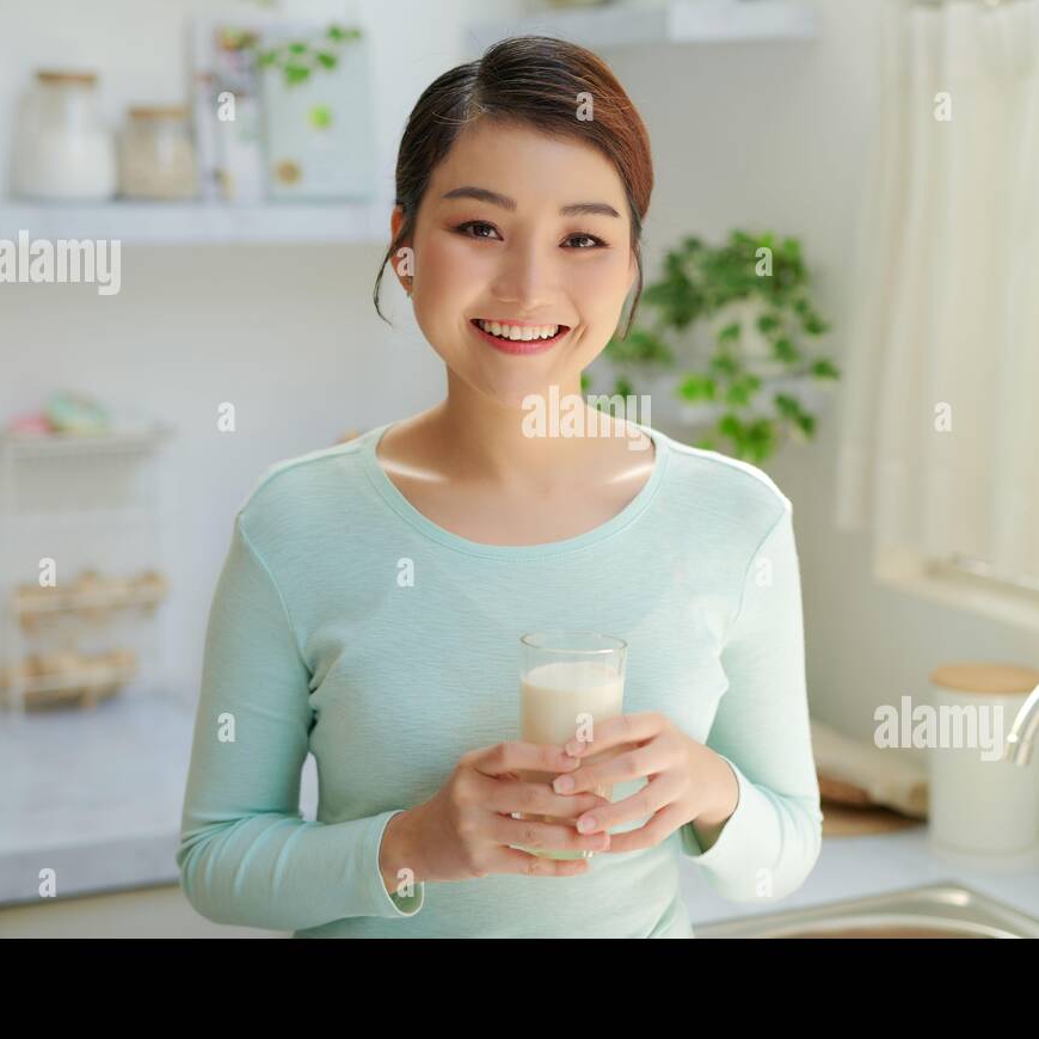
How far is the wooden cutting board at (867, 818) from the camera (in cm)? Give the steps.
Endpoints: (823, 822), (923, 823)
Actual size: about 12.5 cm
Apparent size = sqrt((923 - 823)^2 + (823 - 822)^2) = 100 px
Focal length: about 1700 px
Distance = focal length * actual size / apparent size = 1700 * 12.5 / 100 = 212.5 cm
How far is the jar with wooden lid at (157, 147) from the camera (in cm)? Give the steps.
Endpoints: (157, 104), (157, 201)
Actual size: about 13.9 cm
Apparent size = 201 - 104 = 97 px
Distance = focal length * actual size / apparent size = 1700 * 13.9 / 97 = 243.6 cm
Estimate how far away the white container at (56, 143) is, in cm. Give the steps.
Endpoints: (62, 69), (62, 201)
Actual size: about 18.5 cm
Apparent size = 201 - 69 = 132 px
Distance = focal length * actual size / apparent size = 1700 * 18.5 / 132 = 238.3 cm
